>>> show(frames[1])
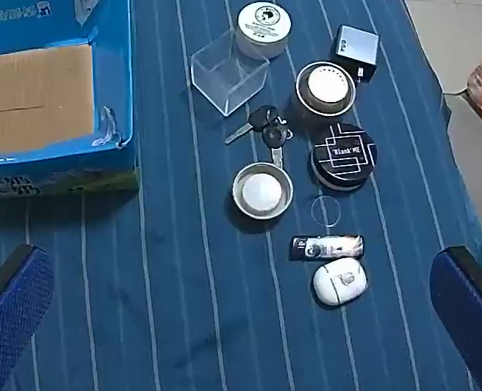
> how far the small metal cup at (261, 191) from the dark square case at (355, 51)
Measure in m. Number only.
0.218
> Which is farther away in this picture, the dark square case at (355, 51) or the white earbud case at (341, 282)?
dark square case
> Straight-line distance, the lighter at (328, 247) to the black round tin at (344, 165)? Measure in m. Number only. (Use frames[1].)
0.091
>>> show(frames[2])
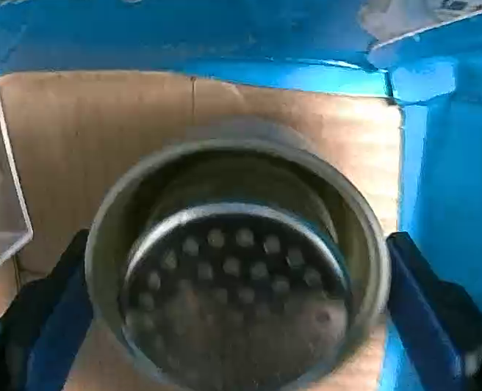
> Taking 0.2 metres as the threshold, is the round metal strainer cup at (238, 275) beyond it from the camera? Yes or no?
no
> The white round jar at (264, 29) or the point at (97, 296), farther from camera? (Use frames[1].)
white round jar at (264, 29)
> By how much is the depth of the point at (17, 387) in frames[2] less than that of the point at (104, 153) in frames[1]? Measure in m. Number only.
0.317
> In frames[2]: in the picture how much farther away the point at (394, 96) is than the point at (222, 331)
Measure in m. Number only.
0.055
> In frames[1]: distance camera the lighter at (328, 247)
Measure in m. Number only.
0.468
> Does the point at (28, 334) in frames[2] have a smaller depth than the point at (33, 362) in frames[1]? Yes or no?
yes
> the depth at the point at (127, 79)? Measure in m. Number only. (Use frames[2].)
0.156
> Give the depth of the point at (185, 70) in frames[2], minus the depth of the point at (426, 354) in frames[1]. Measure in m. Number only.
-0.292
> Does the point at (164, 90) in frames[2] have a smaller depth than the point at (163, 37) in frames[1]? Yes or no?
yes
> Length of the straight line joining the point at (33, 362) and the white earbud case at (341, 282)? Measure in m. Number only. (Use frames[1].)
0.328
